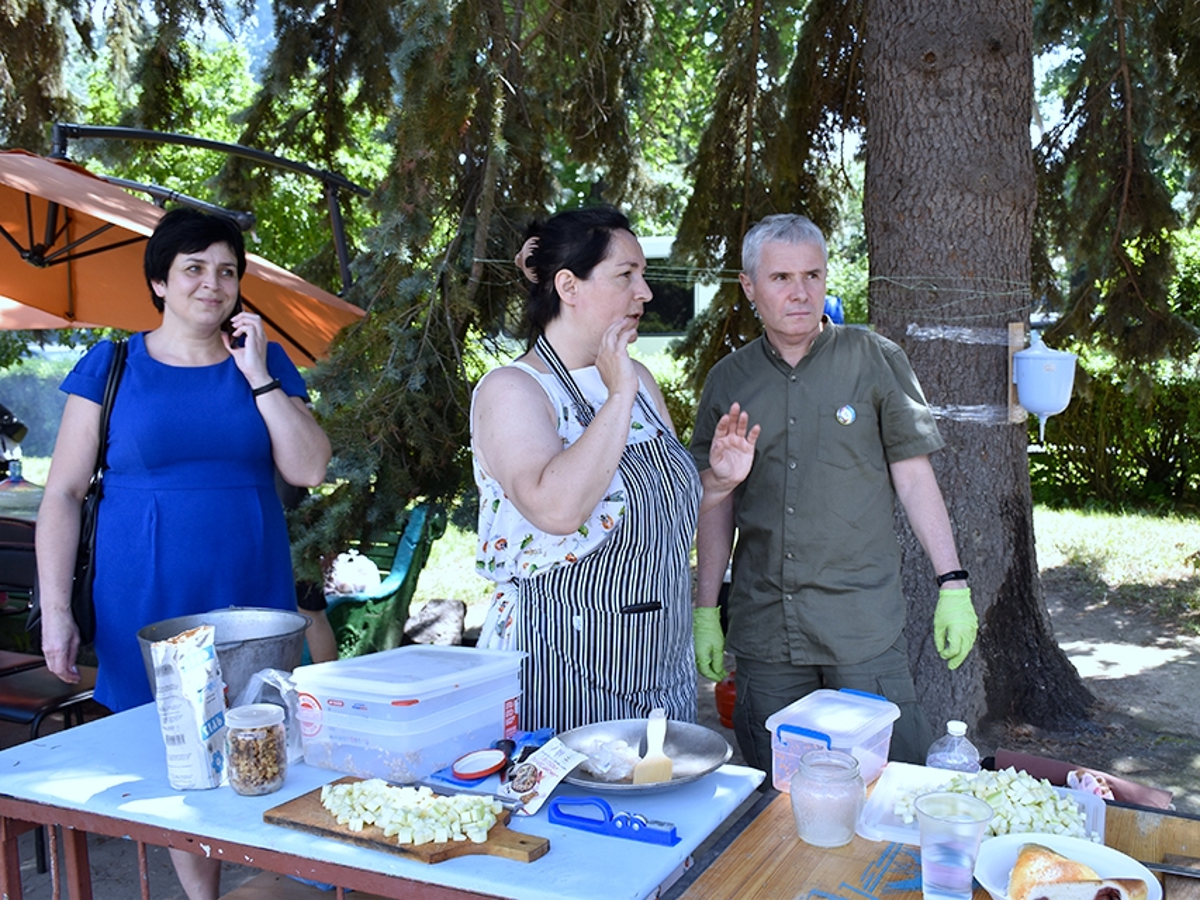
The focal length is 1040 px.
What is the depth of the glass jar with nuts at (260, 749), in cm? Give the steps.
Opposite edges: (254, 703), (258, 795)
True span: about 15.6 cm
Span in pixels = sqrt((258 - 254)^2 + (795 - 703)^2) = 92 px
Distance = focal length * true span / span in pixels = 1040 * 15.6 / 92 = 176.3 cm
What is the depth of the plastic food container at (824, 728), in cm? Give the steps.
Opposite edges: (767, 719), (897, 719)
True span: about 23.4 cm
Span in pixels = 897 - 767 = 130 px
Distance = focal length * true span / span in pixels = 1040 * 23.4 / 130 = 187.2 cm
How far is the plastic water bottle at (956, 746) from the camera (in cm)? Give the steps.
Opposite edges: (926, 757), (979, 757)
True span: about 10.1 cm
Span in pixels = 979 - 926 = 53 px
Distance = focal length * true span / span in pixels = 1040 * 10.1 / 53 = 198.2 cm
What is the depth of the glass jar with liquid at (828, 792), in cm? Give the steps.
Opposite edges: (827, 749), (827, 847)
True span: about 15.4 cm
Span in pixels = 847 - 749 = 98 px
Distance = focal length * true span / span in pixels = 1040 * 15.4 / 98 = 163.4 cm
